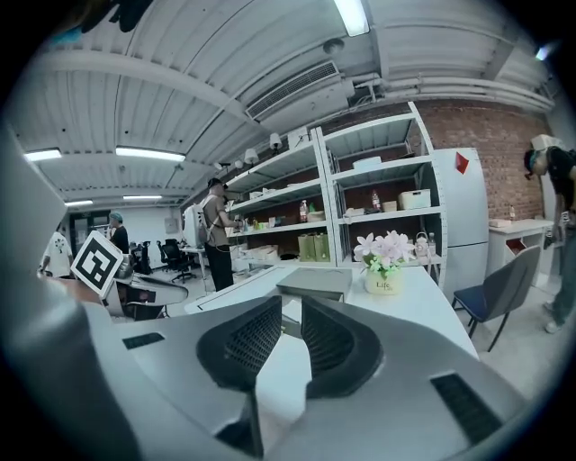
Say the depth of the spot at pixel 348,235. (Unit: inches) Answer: 68.0
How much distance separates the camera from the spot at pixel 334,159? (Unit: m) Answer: 1.662
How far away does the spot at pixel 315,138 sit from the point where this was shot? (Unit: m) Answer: 1.227
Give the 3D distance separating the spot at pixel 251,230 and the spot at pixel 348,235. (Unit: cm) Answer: 134.2
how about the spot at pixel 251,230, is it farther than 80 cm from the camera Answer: yep
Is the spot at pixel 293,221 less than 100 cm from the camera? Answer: nope
